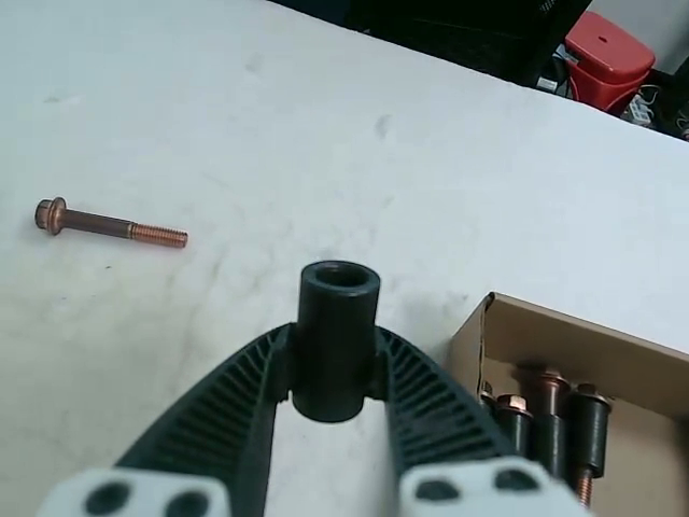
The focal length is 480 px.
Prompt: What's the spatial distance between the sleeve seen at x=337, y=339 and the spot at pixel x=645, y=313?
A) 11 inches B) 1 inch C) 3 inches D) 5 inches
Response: A) 11 inches

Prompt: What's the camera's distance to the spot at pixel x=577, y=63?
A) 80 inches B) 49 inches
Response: B) 49 inches

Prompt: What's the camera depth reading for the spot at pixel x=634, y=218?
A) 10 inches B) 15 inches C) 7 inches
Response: B) 15 inches

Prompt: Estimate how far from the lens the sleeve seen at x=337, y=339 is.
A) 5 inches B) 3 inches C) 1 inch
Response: A) 5 inches

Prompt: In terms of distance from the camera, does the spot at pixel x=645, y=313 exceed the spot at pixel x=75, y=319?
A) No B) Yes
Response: B) Yes

